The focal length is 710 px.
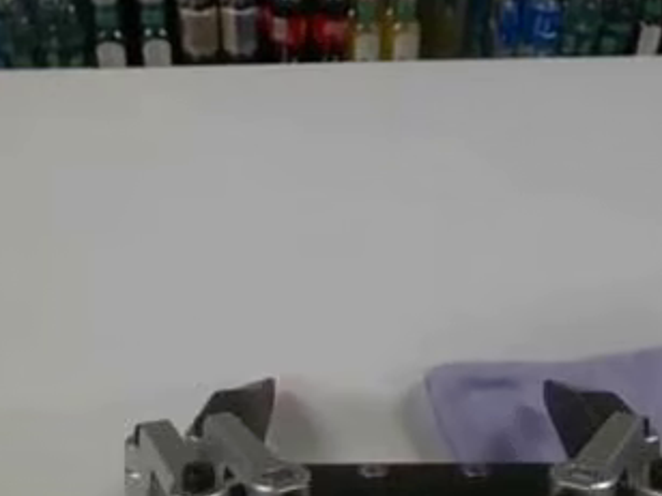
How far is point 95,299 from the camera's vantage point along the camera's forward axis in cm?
26.9

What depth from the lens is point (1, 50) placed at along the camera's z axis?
114.8 cm

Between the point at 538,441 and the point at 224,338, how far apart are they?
0.112 meters

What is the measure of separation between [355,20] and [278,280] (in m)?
1.042

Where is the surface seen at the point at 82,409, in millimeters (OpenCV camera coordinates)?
(-78, 51, 230)

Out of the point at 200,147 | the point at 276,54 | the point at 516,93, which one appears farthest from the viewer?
the point at 276,54

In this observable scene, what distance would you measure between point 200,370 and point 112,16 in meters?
1.049

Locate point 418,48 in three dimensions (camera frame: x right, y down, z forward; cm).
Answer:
(16.1, -36.6, 128.3)

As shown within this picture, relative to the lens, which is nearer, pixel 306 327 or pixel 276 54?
pixel 306 327

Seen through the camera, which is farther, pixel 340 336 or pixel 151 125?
pixel 151 125

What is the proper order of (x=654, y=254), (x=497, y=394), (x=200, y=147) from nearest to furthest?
(x=497, y=394), (x=654, y=254), (x=200, y=147)

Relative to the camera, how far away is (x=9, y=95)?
1.278 feet

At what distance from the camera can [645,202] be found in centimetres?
32.7

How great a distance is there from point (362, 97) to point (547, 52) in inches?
39.76

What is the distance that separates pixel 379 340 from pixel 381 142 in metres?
0.138

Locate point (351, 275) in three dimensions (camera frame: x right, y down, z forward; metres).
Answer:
(0.009, 0.011, 0.282)

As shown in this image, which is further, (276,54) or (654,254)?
(276,54)

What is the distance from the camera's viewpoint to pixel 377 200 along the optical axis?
32.3 cm

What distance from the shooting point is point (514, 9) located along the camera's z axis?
1250 millimetres

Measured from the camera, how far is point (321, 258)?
11.41 inches

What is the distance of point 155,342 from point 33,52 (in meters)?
1.061

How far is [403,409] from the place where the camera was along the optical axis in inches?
9.13

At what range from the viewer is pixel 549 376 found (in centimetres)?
24.3
